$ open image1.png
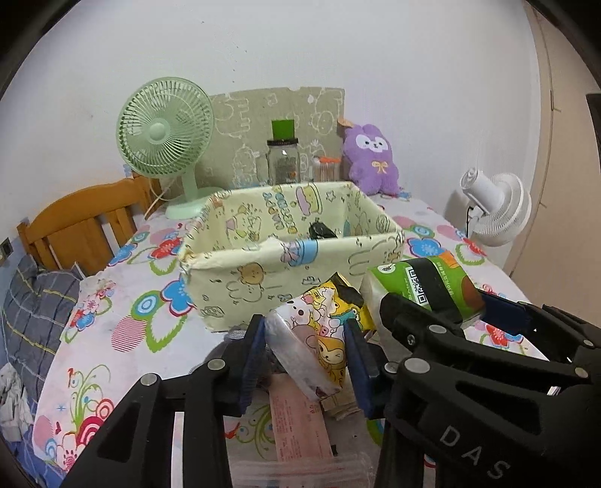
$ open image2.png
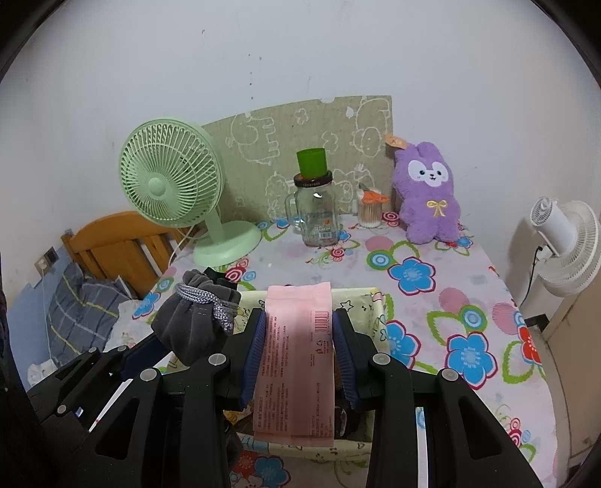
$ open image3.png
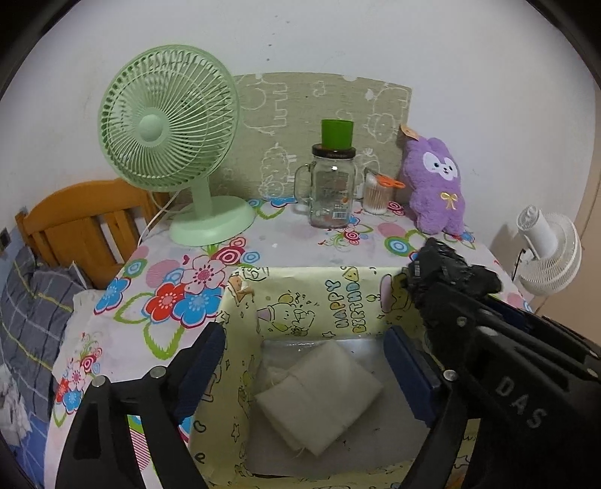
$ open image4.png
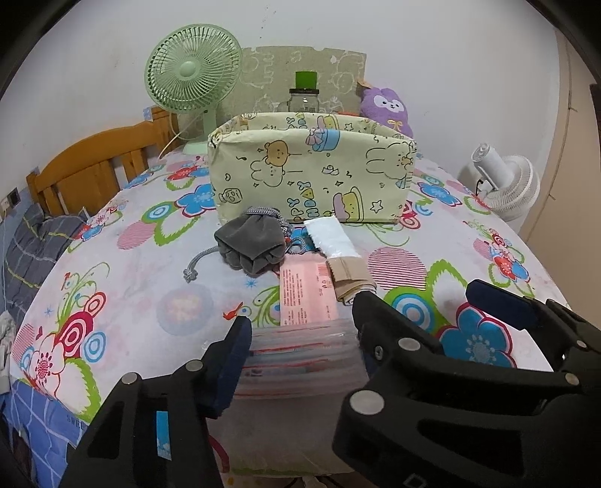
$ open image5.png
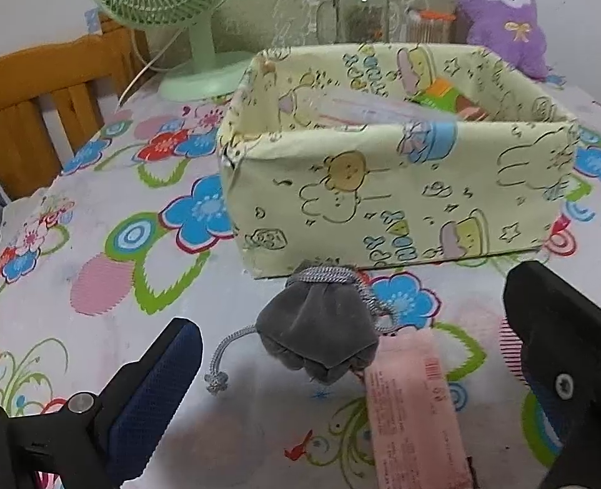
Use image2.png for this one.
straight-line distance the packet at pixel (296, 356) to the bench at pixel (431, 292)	29 centimetres
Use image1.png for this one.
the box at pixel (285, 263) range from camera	18 centimetres
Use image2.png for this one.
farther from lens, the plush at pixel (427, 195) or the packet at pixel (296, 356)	The plush
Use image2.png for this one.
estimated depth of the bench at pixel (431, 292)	31 centimetres
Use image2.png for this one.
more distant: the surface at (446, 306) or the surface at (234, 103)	The surface at (234, 103)
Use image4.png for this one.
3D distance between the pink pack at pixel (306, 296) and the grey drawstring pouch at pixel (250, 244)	6 centimetres
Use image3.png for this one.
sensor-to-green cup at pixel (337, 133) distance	31 centimetres
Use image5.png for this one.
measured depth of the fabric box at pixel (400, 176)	18 centimetres
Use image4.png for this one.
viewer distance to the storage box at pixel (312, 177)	20 centimetres
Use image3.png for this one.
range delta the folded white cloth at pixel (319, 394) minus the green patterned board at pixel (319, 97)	-22 centimetres
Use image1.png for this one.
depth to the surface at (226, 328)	22 centimetres
